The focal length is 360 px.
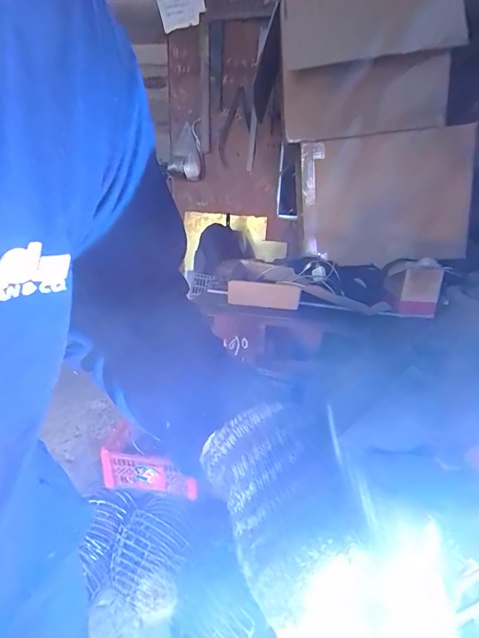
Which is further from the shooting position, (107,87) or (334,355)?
(334,355)

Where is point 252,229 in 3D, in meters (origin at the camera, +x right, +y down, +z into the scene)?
(0.075, -0.510, 2.043)

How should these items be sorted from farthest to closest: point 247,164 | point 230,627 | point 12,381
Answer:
1. point 247,164
2. point 230,627
3. point 12,381

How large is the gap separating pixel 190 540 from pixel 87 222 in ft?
3.564

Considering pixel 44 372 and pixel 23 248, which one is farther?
pixel 44 372

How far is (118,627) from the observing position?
0.957 m

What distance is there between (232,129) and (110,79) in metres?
1.749

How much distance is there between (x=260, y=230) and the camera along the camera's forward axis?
202.0 cm

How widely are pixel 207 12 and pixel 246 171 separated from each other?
68.5 cm

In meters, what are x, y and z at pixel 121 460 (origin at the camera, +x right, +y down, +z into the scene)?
(-0.377, 0.452, 1.148)

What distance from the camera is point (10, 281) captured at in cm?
19.4

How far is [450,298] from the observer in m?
1.073

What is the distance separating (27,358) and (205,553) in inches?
39.94

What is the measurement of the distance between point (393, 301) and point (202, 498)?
33.55 inches

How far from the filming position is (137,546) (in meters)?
0.988

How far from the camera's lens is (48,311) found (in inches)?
8.57

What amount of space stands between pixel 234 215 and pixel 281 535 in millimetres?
2045

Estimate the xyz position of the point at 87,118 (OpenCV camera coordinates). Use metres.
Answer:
(-0.082, -0.108, 0.193)

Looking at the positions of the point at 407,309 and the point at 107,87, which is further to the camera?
the point at 407,309

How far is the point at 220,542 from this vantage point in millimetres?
1034

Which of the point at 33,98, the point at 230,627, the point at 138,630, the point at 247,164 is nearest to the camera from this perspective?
the point at 33,98

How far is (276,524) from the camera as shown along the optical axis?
161 mm

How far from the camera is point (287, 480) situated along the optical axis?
17.2cm
